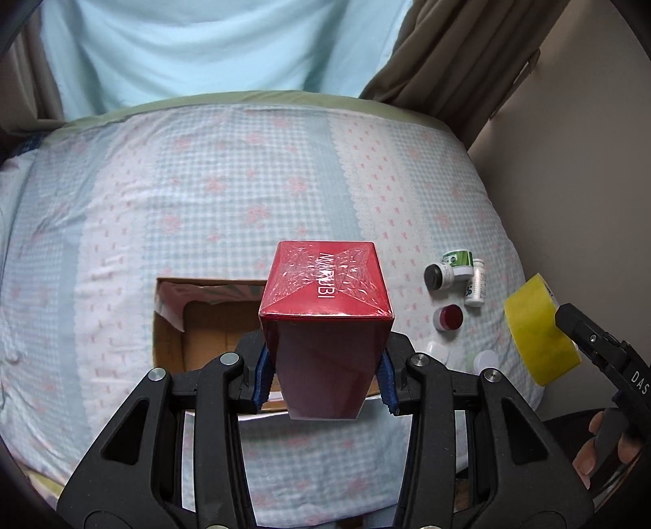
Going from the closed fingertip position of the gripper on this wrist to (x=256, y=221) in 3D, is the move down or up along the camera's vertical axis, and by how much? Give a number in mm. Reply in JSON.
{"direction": "up", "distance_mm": 87}

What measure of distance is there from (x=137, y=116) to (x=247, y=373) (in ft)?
2.465

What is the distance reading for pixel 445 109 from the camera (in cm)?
79.7

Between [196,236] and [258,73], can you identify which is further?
[258,73]

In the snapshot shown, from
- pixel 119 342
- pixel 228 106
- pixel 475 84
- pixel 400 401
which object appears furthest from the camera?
pixel 475 84

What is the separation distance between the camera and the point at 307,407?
10.2cm

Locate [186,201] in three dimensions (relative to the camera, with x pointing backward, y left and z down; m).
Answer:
(-0.435, 0.274, -0.094)

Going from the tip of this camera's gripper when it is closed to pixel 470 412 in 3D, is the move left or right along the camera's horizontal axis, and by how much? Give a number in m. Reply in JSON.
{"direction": "right", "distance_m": 0.049}

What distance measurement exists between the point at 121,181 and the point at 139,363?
38.9 centimetres

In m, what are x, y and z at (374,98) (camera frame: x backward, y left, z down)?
(-0.761, -0.177, -0.535)

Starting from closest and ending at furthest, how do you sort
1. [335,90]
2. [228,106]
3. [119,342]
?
1. [119,342]
2. [228,106]
3. [335,90]

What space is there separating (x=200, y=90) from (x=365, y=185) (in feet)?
2.356

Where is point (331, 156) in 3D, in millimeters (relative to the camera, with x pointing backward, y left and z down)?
(-565, -16, -220)

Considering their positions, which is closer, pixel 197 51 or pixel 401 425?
pixel 401 425

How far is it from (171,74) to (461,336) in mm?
1180

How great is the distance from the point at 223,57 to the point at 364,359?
94.0cm

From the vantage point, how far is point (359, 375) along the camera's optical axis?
0.285ft

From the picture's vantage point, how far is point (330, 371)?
0.085 metres

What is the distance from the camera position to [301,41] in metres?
0.636

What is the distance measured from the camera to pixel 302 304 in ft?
0.237

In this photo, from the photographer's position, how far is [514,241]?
0.746 meters

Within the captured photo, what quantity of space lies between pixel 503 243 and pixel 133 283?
0.927m

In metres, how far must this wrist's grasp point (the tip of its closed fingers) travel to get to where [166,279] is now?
0.265

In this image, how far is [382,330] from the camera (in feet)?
0.239

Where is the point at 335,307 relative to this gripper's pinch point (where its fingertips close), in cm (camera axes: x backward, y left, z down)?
(5.9, -0.3, -1.8)

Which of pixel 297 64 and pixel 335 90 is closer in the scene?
pixel 297 64

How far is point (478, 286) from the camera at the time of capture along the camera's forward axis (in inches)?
18.93
